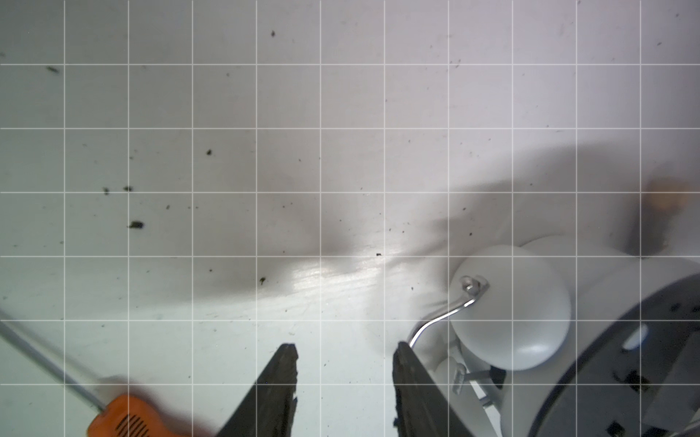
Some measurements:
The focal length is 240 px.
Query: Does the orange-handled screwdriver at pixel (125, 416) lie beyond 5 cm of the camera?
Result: Yes.
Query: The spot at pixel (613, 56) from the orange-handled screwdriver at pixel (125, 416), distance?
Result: 26.1 cm.
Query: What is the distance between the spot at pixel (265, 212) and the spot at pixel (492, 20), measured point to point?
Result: 11.3 cm.
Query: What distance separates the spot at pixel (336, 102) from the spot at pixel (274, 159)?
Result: 3.1 cm.
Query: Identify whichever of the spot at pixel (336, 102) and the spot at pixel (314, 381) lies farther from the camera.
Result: The spot at pixel (314, 381).
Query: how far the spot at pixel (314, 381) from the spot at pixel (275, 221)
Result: 9.2 cm.
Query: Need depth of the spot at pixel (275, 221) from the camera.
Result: 10.3 cm.
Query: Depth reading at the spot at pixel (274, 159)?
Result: 9.5 cm.
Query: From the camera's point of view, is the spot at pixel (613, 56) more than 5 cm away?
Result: Yes.
